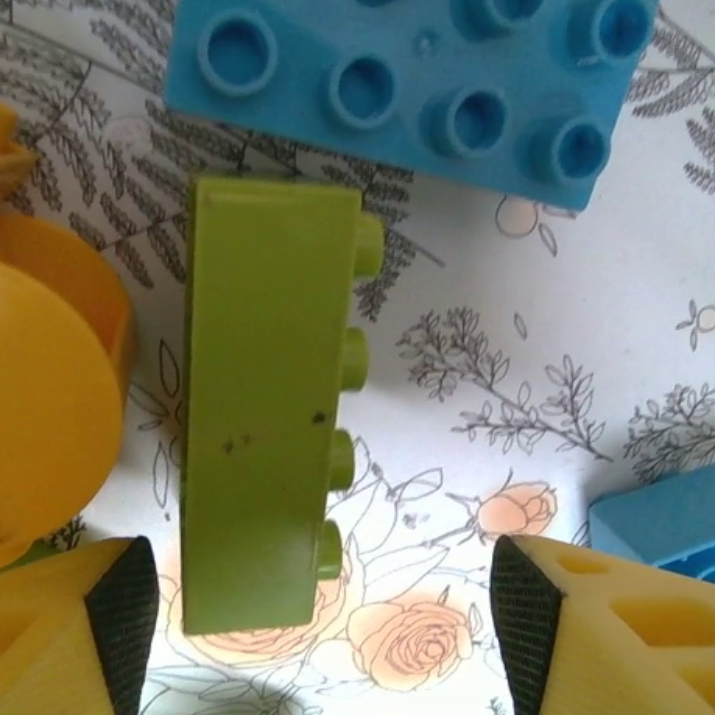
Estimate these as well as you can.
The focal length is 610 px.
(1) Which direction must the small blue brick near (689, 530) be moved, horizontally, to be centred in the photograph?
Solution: Left
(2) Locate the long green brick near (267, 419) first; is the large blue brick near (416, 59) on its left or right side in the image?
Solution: Right
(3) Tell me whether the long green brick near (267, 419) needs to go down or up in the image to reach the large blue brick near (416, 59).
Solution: Up
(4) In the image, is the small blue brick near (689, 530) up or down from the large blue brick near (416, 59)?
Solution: Down
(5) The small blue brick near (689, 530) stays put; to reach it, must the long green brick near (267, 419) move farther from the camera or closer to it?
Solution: Farther
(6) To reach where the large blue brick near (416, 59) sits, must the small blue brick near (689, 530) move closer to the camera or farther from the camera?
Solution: Closer
